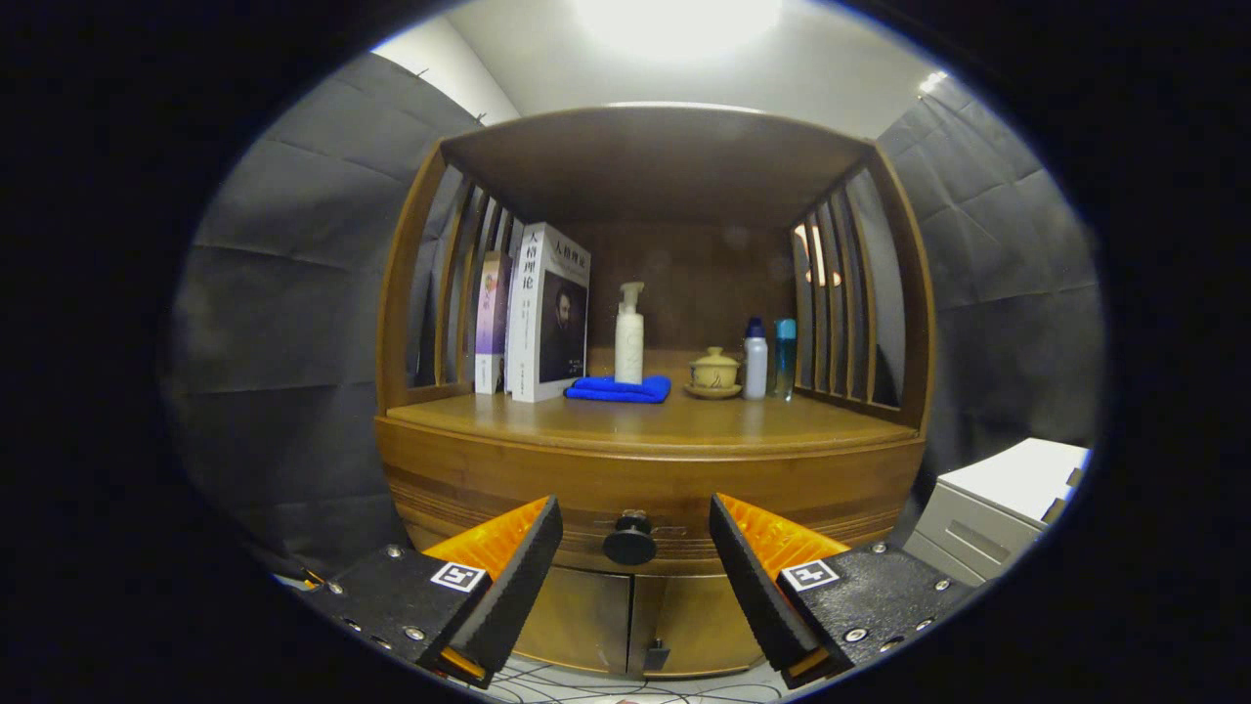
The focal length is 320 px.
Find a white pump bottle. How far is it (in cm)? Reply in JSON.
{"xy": [628, 332], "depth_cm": 48.6}
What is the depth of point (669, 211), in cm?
52.4
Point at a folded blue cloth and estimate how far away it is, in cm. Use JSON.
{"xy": [618, 389], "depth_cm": 44.2}
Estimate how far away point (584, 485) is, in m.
0.229
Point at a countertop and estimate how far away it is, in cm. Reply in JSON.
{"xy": [646, 421], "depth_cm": 31.6}
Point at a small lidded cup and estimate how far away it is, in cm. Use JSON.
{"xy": [715, 373], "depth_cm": 45.4}
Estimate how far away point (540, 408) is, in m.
0.362
